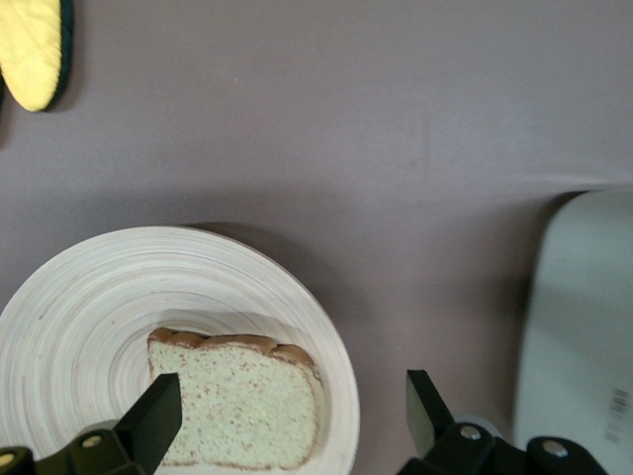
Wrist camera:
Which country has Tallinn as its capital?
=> Estonia
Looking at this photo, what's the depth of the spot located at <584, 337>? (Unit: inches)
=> ~9.5 inches
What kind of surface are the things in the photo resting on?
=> They are resting on a smooth, plain greyish surface.
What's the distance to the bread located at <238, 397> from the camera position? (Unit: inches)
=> ~11.4 inches
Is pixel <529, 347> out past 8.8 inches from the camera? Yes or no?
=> yes
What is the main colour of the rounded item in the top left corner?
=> It is mainly yellow.
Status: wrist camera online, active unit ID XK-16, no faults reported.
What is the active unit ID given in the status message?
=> XK-16
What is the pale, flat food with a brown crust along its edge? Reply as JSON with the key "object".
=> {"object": "slice of bread"}
